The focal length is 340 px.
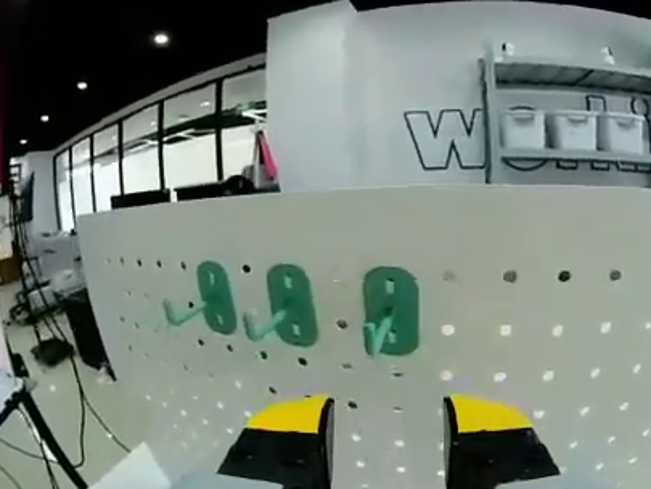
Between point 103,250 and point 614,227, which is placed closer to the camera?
point 614,227

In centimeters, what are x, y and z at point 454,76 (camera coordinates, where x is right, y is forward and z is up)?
(91.9, 219.4, 127.3)

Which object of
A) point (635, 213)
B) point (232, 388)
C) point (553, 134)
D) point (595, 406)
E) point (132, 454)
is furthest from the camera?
point (553, 134)

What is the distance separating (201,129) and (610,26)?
4.303 metres

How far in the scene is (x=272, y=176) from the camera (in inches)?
98.40

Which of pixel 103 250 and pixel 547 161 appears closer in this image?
pixel 103 250

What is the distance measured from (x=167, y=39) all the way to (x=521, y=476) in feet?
13.234

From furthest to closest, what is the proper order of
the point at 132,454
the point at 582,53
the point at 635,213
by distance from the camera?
1. the point at 582,53
2. the point at 132,454
3. the point at 635,213

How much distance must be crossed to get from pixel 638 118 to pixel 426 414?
2.223 metres

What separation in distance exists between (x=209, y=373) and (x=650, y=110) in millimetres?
3087

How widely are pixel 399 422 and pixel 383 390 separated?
0.078 ft

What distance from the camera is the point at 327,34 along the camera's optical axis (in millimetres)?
2260

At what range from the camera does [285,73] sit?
8.019 feet

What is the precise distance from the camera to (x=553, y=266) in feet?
0.387

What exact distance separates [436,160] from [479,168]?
0.331 m

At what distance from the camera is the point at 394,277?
0.147 m

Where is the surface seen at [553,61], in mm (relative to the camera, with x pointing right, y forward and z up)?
(1290, 1452, 1099)

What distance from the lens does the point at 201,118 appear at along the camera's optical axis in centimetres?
369.7

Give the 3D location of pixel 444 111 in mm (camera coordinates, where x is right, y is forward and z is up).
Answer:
(855, 2278, 995)

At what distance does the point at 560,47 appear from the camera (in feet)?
5.935

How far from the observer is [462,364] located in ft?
0.470

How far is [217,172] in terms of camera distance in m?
3.705

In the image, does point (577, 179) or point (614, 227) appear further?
point (577, 179)
